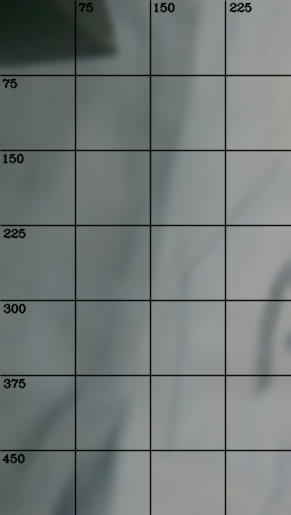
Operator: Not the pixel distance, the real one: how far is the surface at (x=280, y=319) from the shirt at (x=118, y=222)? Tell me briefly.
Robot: About 5.9 centimetres apart.
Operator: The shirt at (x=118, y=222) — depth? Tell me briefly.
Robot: The depth is 12.7 centimetres.
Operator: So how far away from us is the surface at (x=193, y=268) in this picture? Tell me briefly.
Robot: 13.8 centimetres from the camera.
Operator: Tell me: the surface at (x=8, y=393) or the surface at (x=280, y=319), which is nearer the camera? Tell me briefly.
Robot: The surface at (x=8, y=393) sits closer.
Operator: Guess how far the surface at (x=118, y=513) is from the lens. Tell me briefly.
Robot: I'd say 13.2 centimetres.
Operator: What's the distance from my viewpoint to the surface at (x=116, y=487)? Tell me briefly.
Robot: 13.1 centimetres, roughly.
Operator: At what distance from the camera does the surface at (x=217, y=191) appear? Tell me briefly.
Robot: Depth: 14.0 centimetres.
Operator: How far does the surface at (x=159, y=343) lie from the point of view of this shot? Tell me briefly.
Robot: The surface at (x=159, y=343) sits about 13.5 centimetres away.
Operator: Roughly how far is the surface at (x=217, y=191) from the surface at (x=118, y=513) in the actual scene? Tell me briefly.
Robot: Just about 8.6 centimetres.
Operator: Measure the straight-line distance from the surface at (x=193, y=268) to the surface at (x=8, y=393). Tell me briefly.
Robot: About 5.6 centimetres, straight-line.
